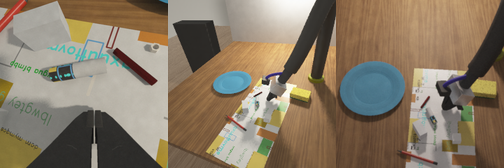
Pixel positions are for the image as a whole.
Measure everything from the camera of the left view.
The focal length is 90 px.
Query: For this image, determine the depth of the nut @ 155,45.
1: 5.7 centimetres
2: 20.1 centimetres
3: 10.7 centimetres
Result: 3
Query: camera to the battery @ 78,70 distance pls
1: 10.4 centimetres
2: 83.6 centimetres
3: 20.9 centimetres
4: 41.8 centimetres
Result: 1
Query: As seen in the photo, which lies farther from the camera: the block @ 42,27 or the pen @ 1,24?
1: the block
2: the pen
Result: 2
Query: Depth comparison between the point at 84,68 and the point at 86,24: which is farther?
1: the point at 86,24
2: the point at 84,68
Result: 1
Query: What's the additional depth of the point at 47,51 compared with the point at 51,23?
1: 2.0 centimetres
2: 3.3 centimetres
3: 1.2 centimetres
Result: 2
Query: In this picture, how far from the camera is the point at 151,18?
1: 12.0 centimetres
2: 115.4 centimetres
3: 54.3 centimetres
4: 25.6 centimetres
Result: 1
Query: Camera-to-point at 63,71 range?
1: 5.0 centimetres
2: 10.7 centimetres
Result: 2
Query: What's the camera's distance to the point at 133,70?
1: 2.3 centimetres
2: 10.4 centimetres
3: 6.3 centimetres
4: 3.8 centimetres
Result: 2
